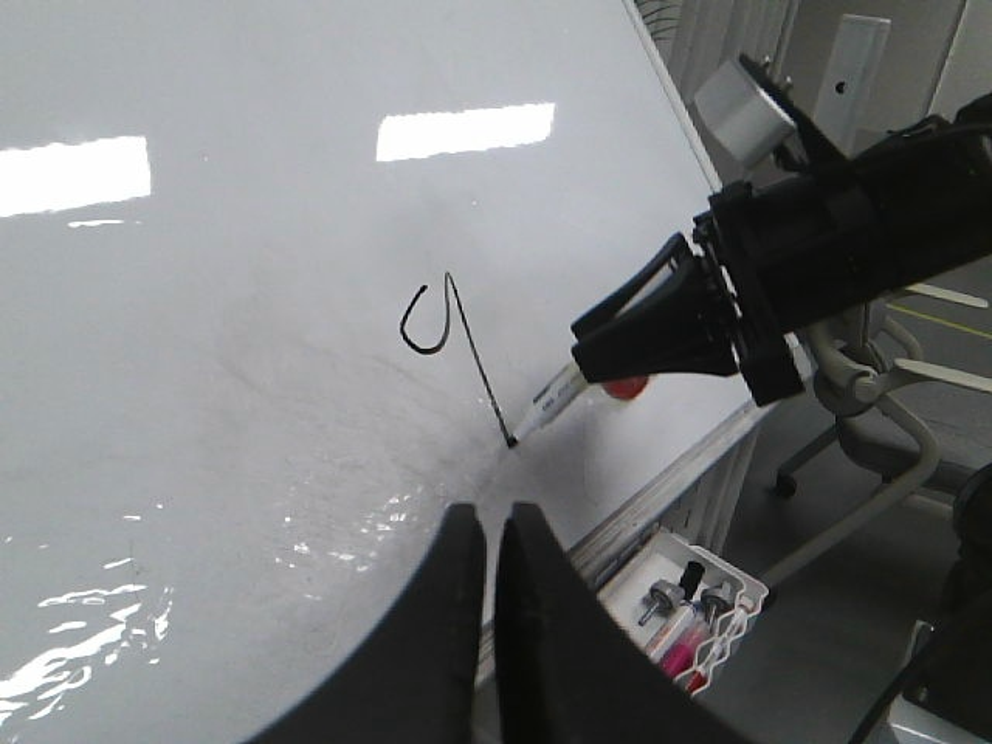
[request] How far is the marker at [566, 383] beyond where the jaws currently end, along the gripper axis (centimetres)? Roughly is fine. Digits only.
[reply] 28
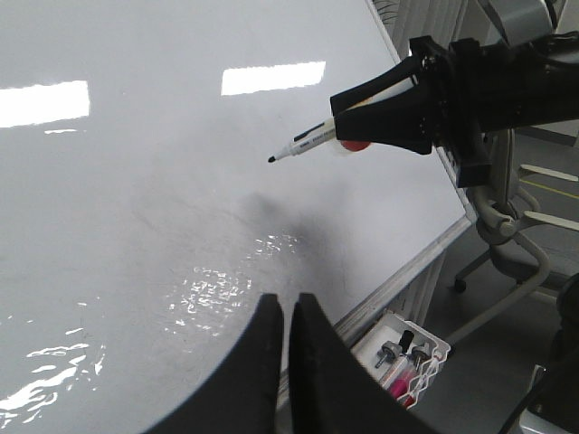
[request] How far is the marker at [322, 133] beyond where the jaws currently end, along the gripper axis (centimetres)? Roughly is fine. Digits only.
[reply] 24
